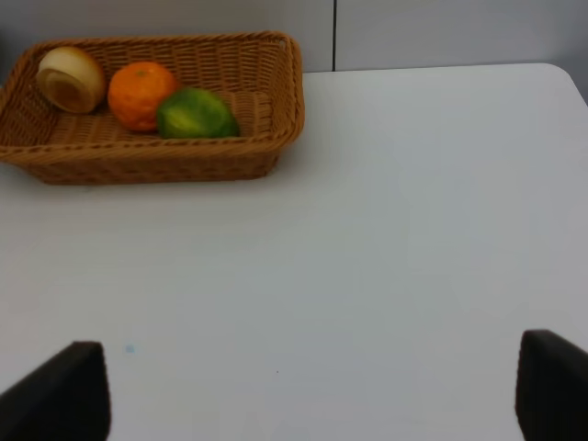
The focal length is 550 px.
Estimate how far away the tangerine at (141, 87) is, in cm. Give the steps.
True size ≈ 7.2 cm
Edge pixels: (122, 124), (155, 63)
Size in pixels = sqrt((155 - 122)^2 + (124 - 63)^2) = 69 px
Depth = focal length * true size / size in pixels = 550 * 7.2 / 69 = 57.4 cm
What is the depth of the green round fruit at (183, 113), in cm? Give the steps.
True size ≈ 6.8 cm
Edge pixels: (157, 113), (231, 113)
Size in pixels = 231 - 157 = 74 px
Depth = focal length * true size / size in pixels = 550 * 6.8 / 74 = 50.5 cm
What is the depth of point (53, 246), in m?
0.50
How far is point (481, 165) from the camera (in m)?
0.55
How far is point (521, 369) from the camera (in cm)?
11.6
